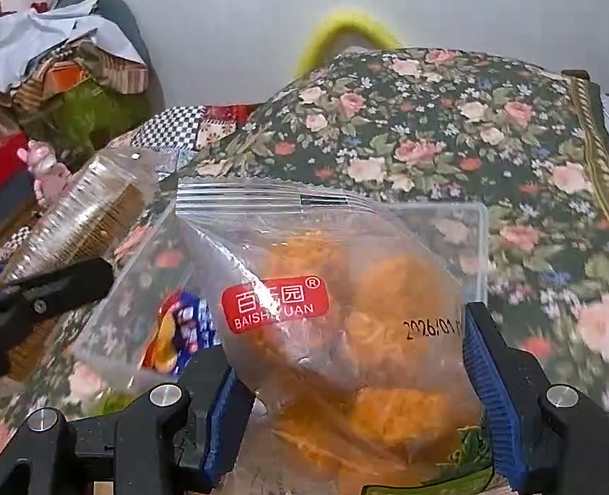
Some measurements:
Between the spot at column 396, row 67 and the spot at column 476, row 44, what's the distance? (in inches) 34.9 inches
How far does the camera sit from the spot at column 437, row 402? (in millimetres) 85 millimetres
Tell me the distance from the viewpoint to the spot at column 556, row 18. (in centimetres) 118.1 centimetres
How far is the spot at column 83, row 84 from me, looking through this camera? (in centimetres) 146.1 centimetres
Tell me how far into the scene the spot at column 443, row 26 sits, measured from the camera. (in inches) 52.7 inches
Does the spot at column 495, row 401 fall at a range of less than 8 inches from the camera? yes
